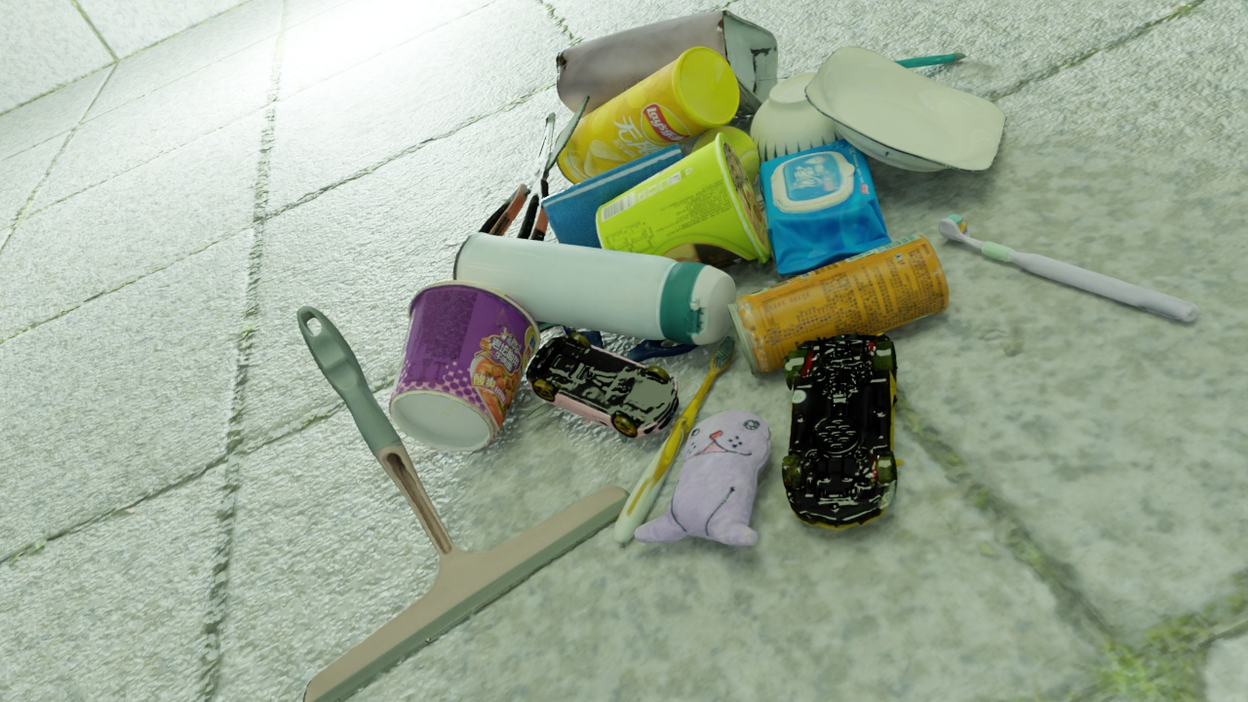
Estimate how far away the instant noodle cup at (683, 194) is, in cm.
75.2
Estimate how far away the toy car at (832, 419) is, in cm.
56.2
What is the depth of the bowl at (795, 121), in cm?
84.1
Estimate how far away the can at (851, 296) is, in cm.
63.6
